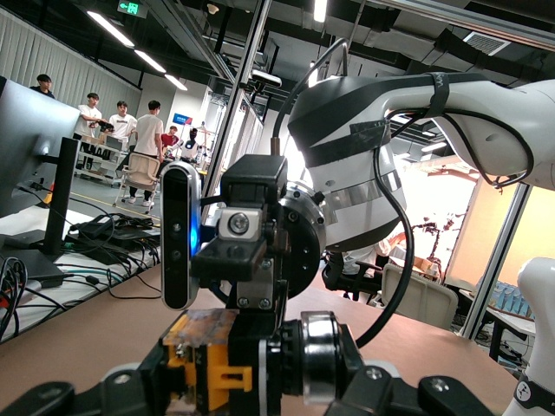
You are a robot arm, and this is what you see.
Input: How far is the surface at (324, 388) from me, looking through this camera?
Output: The distance from the camera to the surface at (324, 388) comes out to 0.116m.
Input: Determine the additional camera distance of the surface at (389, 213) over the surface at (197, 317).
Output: The camera's distance to the surface at (389, 213) is greater than its distance to the surface at (197, 317) by 0.184m.
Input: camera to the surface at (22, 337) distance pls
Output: From where the picture was taken, the surface at (22, 337) is about 0.589m away.
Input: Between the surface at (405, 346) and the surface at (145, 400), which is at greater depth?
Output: In this photo, of the surface at (405, 346) and the surface at (145, 400), the more distant one is the surface at (405, 346).
